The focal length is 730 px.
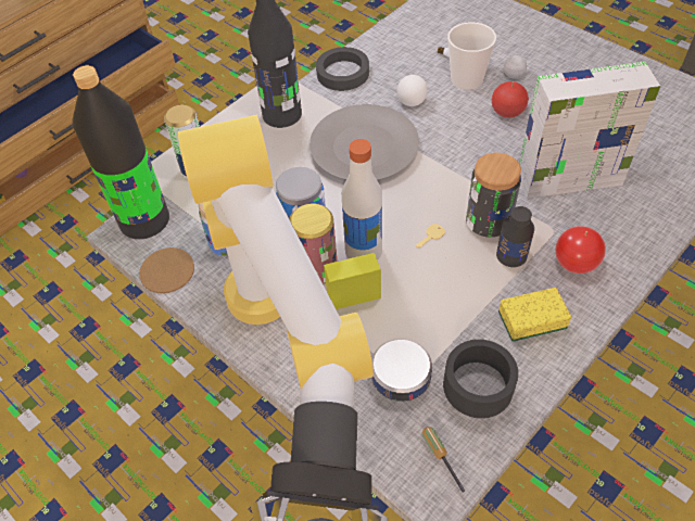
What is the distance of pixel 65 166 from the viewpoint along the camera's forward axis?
2.059 meters

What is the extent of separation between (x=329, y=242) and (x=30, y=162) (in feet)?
4.339

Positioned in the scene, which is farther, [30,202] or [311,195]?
[30,202]

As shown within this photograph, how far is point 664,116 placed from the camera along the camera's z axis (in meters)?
1.331

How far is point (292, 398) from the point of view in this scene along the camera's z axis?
1.020 m

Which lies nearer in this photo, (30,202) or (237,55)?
(30,202)

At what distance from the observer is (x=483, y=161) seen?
43.61 inches

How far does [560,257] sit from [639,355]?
753mm

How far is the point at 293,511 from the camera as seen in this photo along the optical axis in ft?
5.022

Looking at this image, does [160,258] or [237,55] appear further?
[237,55]

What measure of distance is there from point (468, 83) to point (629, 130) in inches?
13.80

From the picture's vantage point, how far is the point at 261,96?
1.313 m

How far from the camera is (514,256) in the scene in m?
1.120

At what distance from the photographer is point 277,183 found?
44.13 inches

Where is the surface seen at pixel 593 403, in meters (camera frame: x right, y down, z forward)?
(0.554, 0.323, 1.657)

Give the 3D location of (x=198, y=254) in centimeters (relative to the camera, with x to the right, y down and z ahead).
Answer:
(-24.5, -1.0, 118.3)

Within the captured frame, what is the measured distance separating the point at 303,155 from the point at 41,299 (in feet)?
3.205
